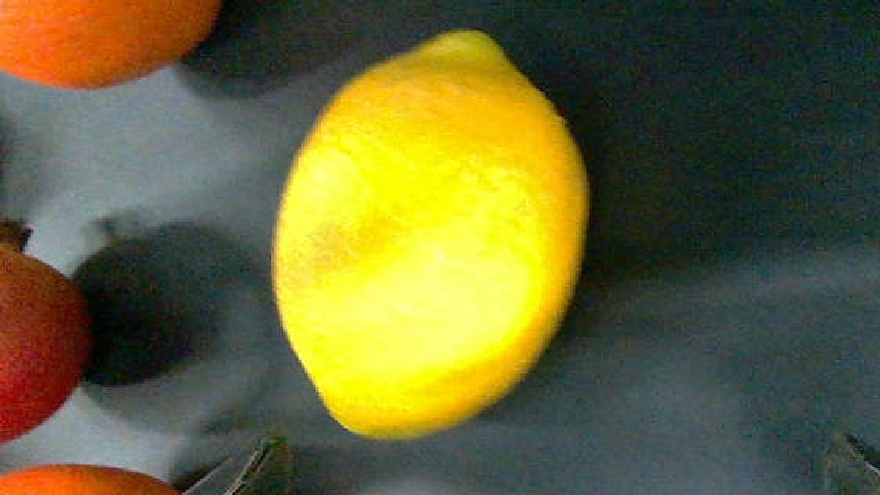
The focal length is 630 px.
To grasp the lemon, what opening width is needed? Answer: Roughly 2.8 inches.
